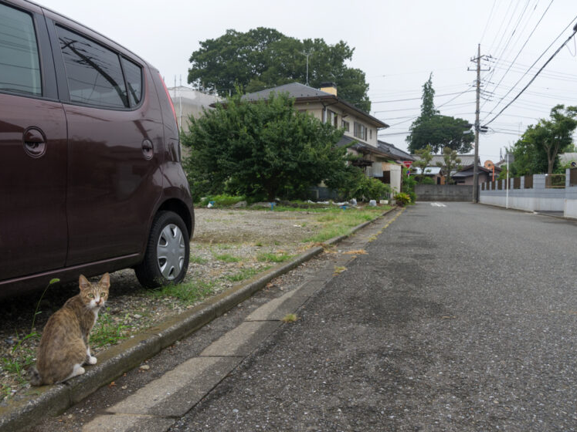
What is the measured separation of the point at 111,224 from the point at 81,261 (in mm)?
330

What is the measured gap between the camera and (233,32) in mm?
46462

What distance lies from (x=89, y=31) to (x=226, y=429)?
9.09ft

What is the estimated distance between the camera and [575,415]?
192cm

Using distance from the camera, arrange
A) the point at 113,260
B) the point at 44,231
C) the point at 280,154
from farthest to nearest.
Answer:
the point at 280,154 → the point at 113,260 → the point at 44,231

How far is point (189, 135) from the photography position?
18.8 meters

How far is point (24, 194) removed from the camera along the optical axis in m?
2.27

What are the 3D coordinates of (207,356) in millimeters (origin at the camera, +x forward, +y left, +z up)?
(2630, 497, -859)

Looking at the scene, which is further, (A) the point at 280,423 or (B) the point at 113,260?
(B) the point at 113,260

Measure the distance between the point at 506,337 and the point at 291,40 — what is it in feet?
148

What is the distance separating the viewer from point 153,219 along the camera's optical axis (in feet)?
11.2

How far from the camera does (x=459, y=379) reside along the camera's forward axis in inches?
90.7

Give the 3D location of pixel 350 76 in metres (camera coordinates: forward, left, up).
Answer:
(43.76, -6.29, 14.20)

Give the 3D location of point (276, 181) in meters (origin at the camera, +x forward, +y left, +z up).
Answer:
(18.20, 0.52, 1.46)

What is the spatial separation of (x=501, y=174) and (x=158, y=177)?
52.7 metres

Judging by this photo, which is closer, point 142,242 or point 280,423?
point 280,423

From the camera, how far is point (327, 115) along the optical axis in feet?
78.3

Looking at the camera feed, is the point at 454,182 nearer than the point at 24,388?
No

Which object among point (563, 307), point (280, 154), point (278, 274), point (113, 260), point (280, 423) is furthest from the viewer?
point (280, 154)

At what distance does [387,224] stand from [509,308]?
8914 mm

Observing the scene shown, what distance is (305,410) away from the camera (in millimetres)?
1976

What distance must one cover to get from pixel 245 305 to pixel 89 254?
4.77 ft

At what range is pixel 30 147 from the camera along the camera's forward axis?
2.30m
